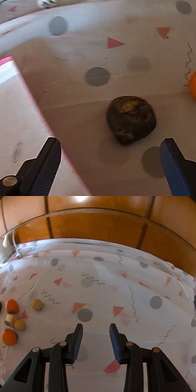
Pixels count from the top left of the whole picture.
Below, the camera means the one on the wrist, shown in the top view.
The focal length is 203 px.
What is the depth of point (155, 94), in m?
0.221
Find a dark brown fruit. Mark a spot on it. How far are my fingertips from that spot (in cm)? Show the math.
Where the fingertips would meet: pixel (109, 140), depth ≈ 13.1 cm
Dark brown fruit: pixel (130, 118), depth ≈ 17.7 cm
Forward = object depth − fingertip depth = 17.7 − 13.1 = 4.6 cm
Right of the fingertips ≈ 1.9 cm
Down from the fingertips ≈ -0.7 cm
Distance = √(forward² + right² + down²) = √(4.6² + 1.9² + (-0.7)²) = 5.0 cm
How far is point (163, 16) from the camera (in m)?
0.316
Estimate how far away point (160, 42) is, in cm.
27.6
